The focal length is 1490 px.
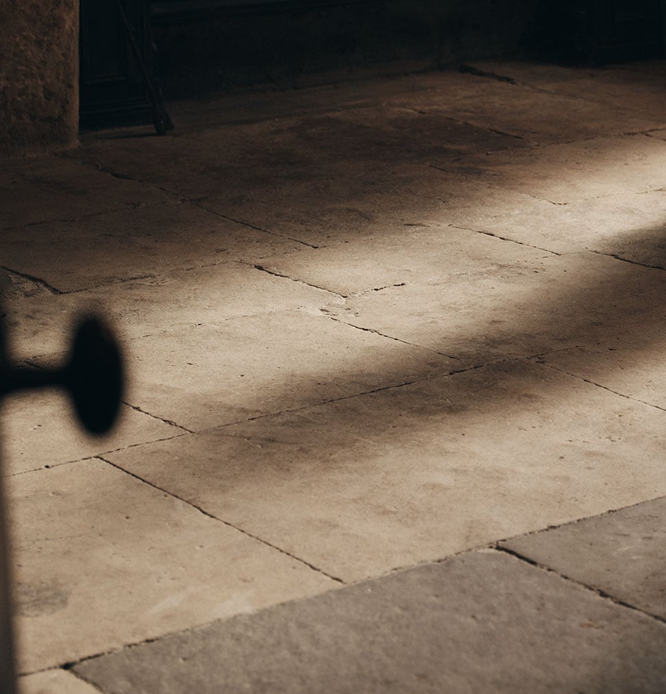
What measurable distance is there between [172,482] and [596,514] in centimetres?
109

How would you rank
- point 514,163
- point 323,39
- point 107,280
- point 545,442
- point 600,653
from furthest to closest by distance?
point 323,39 > point 514,163 > point 107,280 > point 545,442 > point 600,653

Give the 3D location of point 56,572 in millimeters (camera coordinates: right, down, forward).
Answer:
(-630, 512, 3371)

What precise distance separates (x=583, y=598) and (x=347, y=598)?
51cm

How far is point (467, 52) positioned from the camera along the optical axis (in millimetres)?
9475

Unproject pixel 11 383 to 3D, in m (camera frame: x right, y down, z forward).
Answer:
(-0.23, 0.03, 1.04)

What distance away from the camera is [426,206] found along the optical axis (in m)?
6.53

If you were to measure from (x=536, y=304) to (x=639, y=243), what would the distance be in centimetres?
93

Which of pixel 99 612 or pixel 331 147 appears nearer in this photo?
pixel 99 612

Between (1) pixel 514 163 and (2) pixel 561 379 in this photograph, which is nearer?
(2) pixel 561 379

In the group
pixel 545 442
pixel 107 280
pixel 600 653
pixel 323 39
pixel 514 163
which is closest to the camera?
pixel 600 653

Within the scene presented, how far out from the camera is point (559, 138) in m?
7.71

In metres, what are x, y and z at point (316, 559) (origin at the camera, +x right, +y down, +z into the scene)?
(-0.04, 0.49, 3.42)

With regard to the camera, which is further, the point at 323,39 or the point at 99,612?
the point at 323,39

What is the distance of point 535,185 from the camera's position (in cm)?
687

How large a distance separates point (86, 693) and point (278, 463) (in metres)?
1.23

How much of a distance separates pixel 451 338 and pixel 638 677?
2.19m

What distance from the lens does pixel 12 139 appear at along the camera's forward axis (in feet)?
23.9

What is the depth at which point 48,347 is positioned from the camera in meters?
4.87

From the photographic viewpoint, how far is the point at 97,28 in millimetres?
7788

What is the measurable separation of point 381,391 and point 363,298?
923 mm

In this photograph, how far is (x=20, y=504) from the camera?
3743mm

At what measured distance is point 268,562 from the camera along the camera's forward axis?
341 cm
